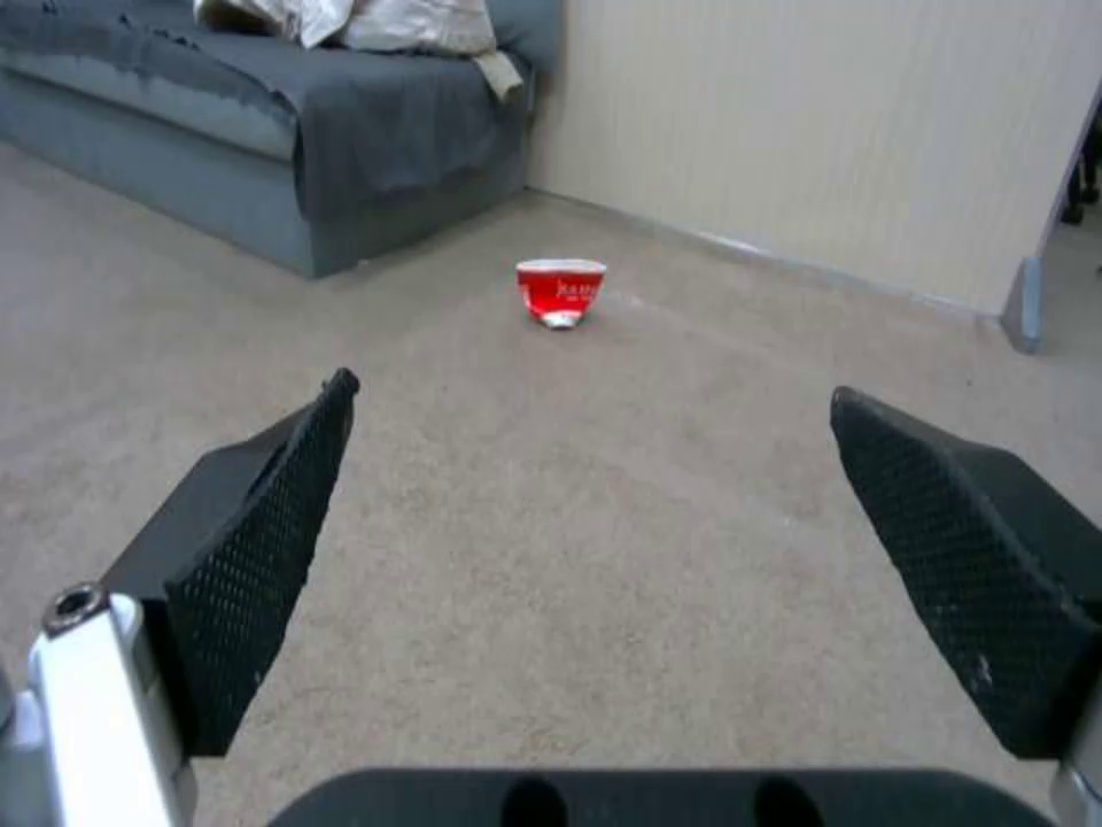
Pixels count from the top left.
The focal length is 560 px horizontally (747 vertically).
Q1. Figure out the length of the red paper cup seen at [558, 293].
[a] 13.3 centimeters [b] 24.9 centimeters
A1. a

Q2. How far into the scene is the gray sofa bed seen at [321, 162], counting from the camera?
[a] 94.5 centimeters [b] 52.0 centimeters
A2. a

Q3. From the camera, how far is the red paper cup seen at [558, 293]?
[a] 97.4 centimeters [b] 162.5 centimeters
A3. a

